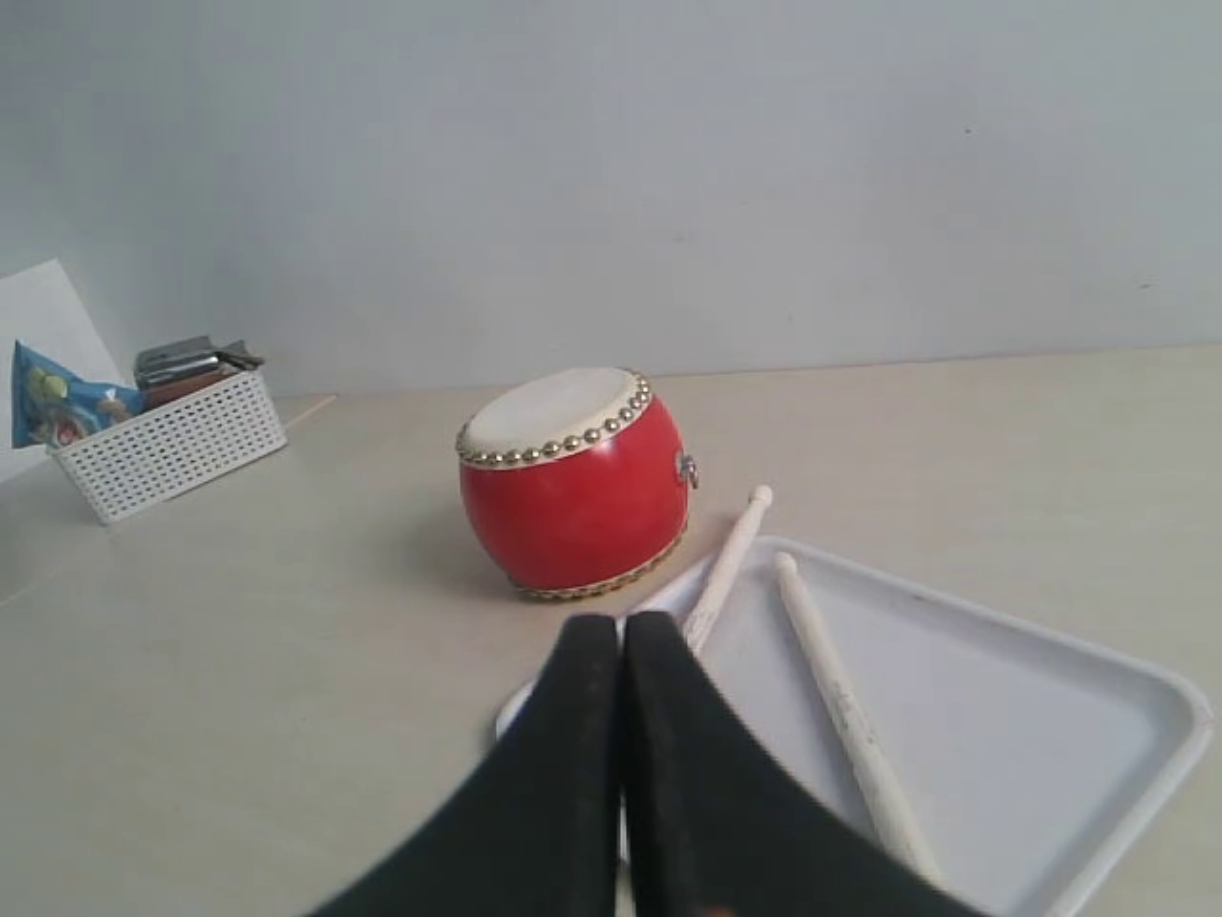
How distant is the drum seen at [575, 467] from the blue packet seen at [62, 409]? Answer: 0.686m
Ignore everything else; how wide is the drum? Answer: 0.132m
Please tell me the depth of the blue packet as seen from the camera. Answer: 0.950m
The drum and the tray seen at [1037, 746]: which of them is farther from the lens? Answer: the drum
